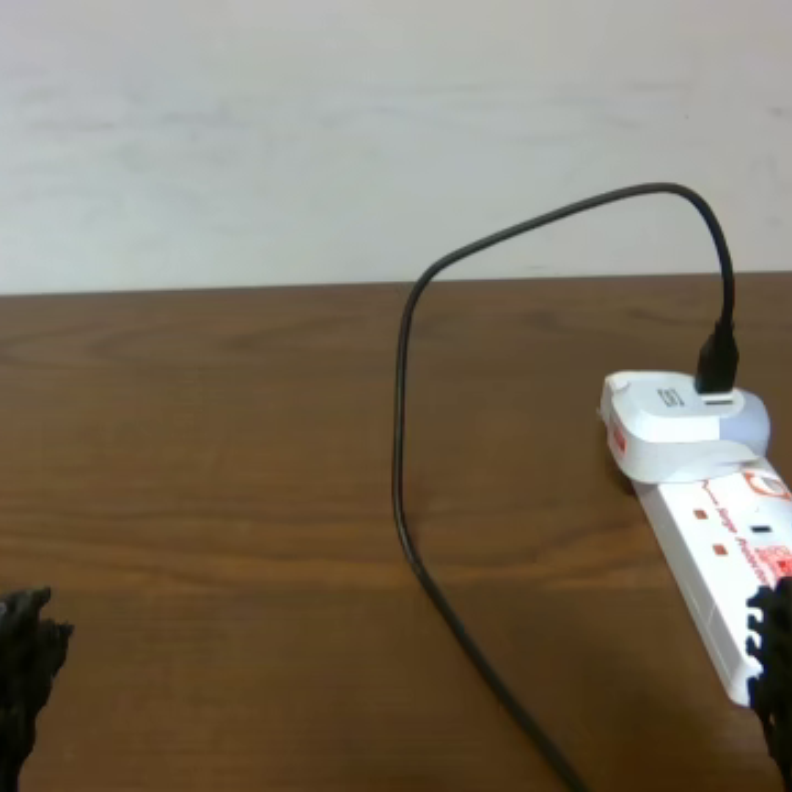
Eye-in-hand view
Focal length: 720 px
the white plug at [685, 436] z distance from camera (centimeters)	32
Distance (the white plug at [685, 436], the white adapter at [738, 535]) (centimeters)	5
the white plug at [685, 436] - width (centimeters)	7
